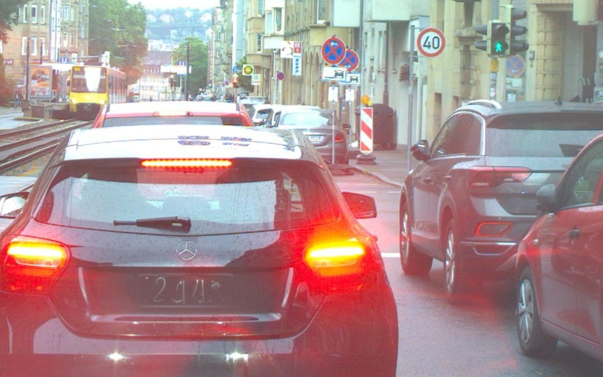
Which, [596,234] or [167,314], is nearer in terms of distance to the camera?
[167,314]

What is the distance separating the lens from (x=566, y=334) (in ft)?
36.5

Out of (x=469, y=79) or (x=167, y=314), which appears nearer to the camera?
(x=167, y=314)

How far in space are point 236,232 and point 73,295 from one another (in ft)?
2.29

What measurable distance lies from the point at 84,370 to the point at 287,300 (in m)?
0.85

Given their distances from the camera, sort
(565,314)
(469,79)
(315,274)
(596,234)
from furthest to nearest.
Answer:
(469,79), (565,314), (596,234), (315,274)

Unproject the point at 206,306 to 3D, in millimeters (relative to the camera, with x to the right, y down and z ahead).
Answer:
(-373, 464, 7551)

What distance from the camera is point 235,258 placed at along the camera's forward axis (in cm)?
760

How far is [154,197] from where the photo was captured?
7.55 metres

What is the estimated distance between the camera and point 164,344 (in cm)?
756

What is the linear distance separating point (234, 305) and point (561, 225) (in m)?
4.20

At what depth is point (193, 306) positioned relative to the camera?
24.7 ft

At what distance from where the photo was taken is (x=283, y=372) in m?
7.49

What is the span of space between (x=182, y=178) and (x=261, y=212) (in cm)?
34

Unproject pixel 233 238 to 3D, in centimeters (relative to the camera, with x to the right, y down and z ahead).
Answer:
(-27, 20, 763)

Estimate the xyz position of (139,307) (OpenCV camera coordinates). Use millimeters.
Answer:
(-636, 466, 7534)

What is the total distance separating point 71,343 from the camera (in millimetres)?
7522

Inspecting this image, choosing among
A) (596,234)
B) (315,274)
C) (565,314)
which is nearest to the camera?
(315,274)

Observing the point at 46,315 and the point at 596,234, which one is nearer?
the point at 46,315

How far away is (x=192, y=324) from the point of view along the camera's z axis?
7.55 m

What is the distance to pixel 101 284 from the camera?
7575 mm

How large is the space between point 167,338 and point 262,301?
40cm

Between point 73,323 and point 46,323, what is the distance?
0.11m
